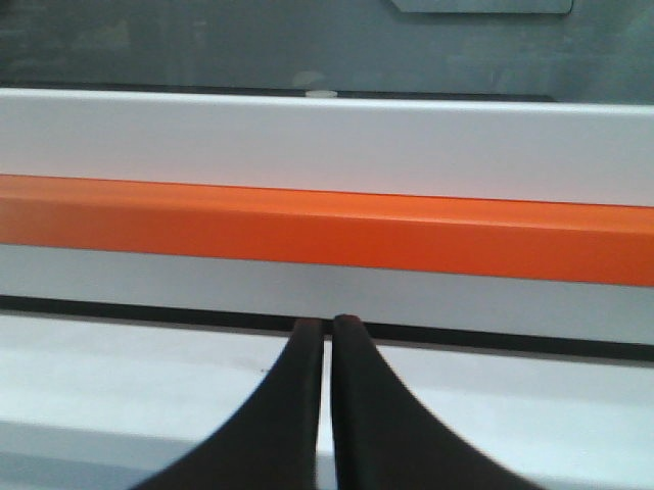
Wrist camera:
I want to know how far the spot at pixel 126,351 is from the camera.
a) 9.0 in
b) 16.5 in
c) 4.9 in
a) 9.0 in

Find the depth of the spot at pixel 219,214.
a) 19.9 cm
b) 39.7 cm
a) 19.9 cm

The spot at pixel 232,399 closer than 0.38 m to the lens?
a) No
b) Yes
b) Yes

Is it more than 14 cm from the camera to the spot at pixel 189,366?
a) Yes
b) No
a) Yes

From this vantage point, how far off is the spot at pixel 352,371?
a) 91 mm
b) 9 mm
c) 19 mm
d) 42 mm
a) 91 mm

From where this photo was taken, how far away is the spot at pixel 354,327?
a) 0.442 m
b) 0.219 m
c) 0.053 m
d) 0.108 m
d) 0.108 m

